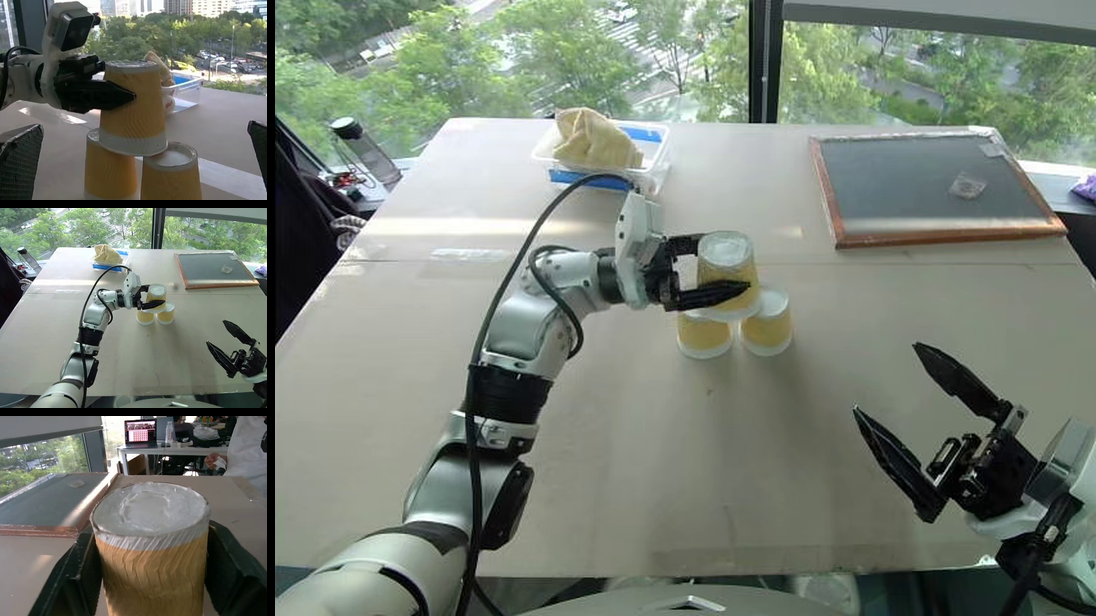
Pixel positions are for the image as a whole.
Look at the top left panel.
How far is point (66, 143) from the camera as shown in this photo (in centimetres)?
50.0

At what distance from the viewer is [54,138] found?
0.523 meters

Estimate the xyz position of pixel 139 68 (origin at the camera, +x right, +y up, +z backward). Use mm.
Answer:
(5, 30, -276)

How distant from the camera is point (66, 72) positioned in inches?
12.78

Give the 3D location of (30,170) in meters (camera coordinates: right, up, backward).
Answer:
(-0.032, -0.022, -0.087)

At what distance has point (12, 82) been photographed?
35.0cm

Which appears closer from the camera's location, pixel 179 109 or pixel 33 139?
pixel 33 139

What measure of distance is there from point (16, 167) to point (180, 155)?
0.229m

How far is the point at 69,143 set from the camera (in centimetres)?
50.3

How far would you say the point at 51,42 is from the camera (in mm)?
318

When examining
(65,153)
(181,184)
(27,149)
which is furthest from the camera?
(65,153)

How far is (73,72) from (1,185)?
0.263m

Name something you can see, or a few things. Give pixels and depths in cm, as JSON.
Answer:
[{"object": "top cup", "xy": [133, 109], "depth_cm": 27.9}]

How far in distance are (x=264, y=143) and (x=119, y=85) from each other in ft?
0.651

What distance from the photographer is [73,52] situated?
339mm

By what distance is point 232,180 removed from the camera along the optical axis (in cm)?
37.6

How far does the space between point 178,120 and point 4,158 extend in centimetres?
52.8

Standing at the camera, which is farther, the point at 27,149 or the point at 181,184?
the point at 181,184
